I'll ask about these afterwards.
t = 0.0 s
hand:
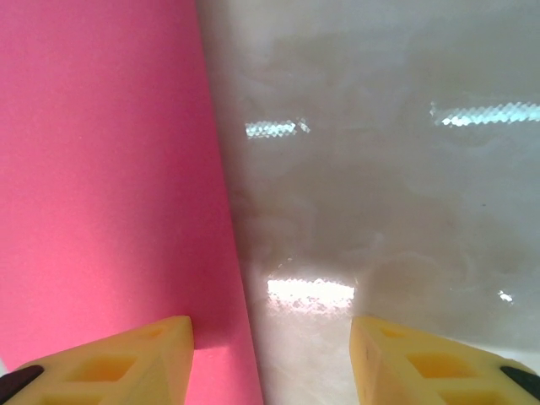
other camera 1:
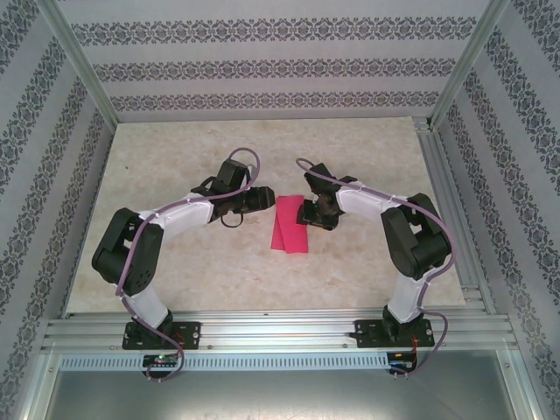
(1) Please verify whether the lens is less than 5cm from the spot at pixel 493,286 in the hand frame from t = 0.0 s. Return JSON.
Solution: {"result": false}
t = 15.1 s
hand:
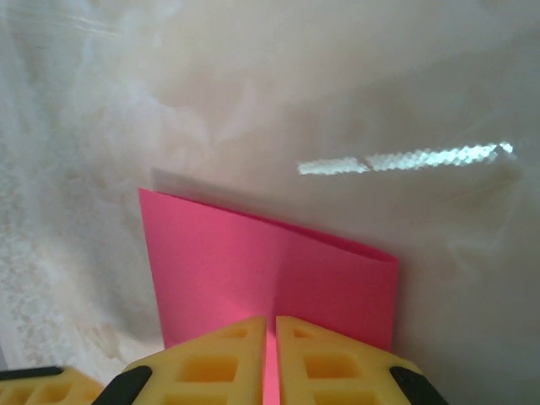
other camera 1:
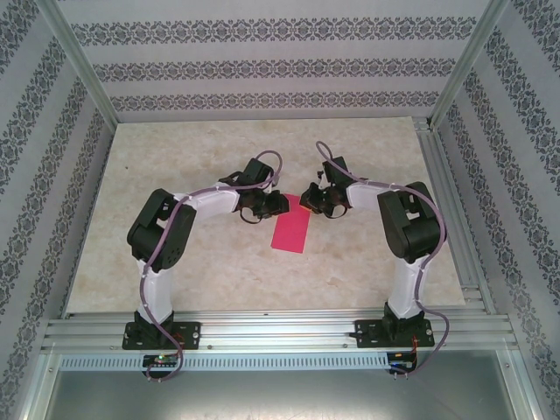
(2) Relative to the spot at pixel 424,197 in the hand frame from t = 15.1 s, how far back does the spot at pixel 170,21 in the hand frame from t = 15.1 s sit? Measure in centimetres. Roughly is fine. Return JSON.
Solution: {"result_cm": 3}
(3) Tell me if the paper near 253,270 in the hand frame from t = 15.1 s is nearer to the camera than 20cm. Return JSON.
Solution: {"result": true}
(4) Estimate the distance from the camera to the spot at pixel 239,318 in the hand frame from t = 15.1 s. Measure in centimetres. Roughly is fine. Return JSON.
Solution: {"result_cm": 11}
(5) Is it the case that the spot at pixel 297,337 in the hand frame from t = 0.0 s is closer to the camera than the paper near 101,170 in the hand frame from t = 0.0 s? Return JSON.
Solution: {"result": false}
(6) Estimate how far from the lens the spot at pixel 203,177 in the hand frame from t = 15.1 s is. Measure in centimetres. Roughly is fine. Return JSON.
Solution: {"result_cm": 10}
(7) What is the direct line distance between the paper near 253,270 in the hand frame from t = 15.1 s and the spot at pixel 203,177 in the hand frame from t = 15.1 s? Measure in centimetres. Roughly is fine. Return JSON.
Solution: {"result_cm": 3}
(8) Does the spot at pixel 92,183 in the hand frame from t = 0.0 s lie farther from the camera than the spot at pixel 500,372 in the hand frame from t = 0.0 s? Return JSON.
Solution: {"result": true}
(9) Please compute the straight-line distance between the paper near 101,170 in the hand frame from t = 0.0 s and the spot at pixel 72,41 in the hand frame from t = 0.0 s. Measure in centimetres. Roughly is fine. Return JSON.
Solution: {"result_cm": 3}
